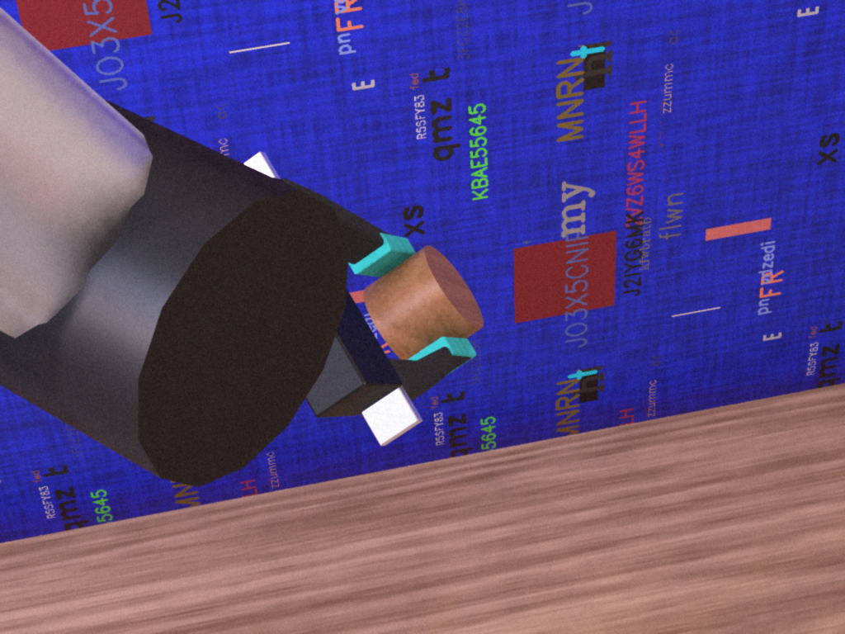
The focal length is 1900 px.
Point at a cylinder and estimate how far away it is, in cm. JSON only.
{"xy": [422, 304], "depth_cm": 88.0}
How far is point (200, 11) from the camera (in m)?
1.008
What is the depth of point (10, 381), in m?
0.608
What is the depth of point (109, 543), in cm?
121.0
